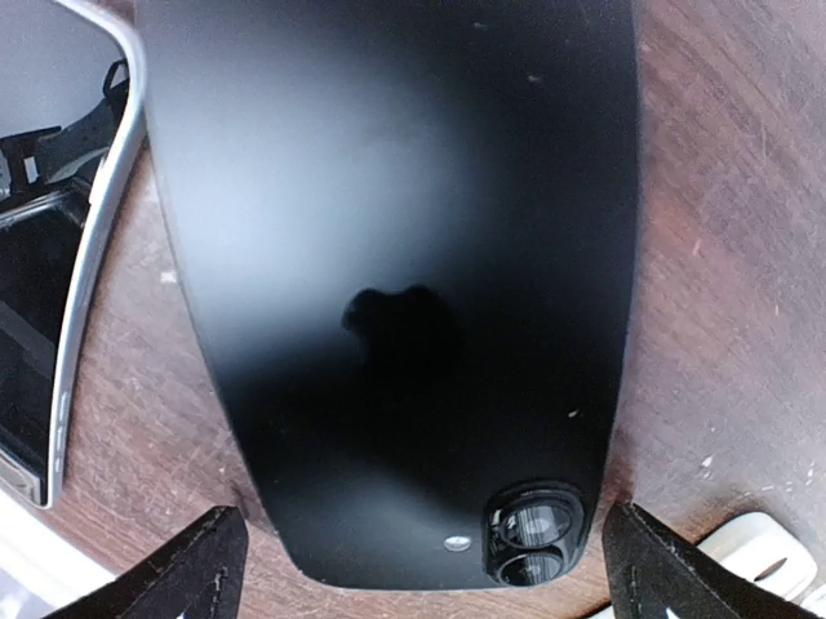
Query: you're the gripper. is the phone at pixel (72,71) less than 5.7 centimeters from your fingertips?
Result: no
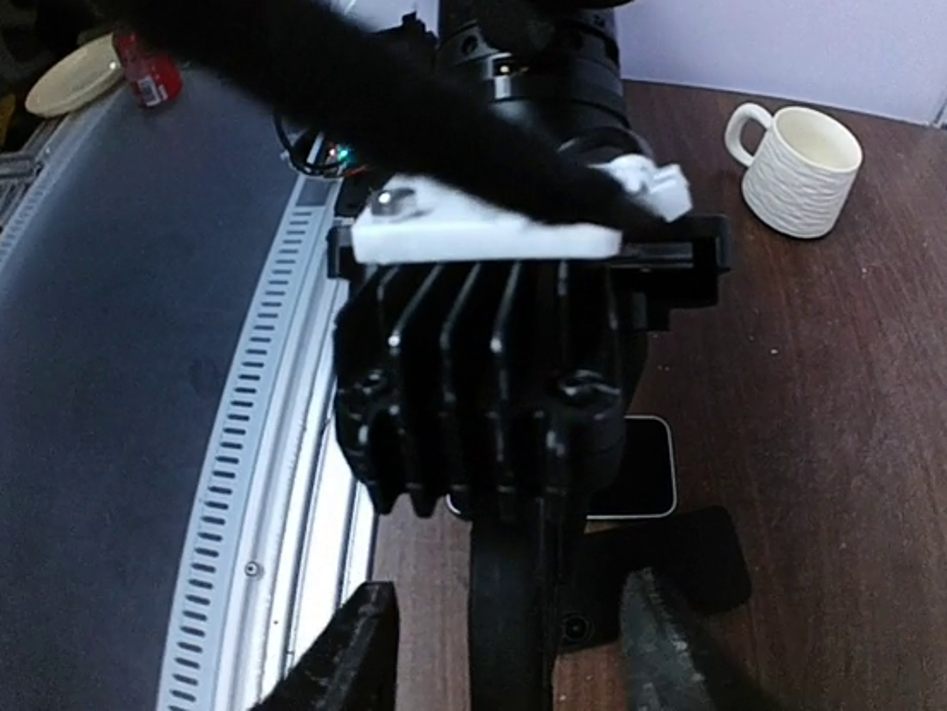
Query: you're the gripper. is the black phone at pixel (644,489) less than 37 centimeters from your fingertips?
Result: yes
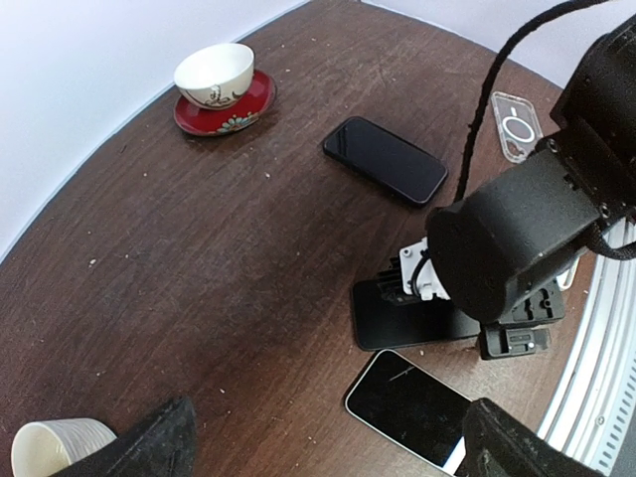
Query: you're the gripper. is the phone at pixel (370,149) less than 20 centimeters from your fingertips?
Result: no
